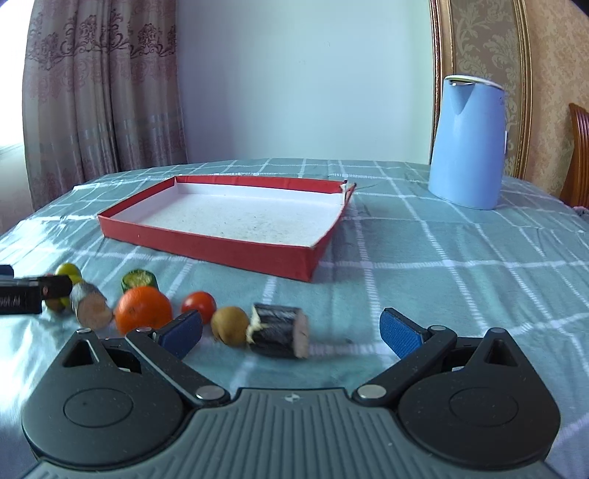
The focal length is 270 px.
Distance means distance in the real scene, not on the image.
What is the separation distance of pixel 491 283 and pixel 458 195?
0.245 meters

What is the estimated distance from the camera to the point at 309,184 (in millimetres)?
397

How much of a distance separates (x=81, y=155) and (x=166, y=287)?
99.0 cm

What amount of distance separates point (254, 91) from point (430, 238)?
112.6 centimetres

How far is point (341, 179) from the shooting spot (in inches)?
20.37

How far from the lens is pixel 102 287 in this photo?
0.238 meters

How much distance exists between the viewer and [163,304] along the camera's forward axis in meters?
0.175

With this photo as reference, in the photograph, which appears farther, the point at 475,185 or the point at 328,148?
the point at 328,148

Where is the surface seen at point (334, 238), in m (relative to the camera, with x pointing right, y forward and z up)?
(0.049, 0.311, 0.008)

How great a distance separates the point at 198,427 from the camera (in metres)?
0.044

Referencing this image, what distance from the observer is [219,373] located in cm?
15.5

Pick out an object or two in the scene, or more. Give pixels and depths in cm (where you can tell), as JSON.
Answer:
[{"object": "red tomato", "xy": [198, 304]}, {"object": "orange", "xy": [144, 308], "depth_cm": 16.3}, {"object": "blue kettle", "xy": [468, 142], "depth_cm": 36.9}, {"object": "brown longan", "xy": [230, 325], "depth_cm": 17.3}, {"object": "empty red tray", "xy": [206, 241], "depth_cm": 25.5}, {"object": "wooden chair", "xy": [578, 155]}]

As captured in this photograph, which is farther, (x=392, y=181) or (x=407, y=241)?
(x=392, y=181)

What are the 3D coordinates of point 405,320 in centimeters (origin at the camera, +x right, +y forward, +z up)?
(5.0, 11.1, -3.3)

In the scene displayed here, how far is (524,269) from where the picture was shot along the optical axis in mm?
239

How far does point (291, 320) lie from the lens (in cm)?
16.2

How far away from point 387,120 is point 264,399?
3.764 ft
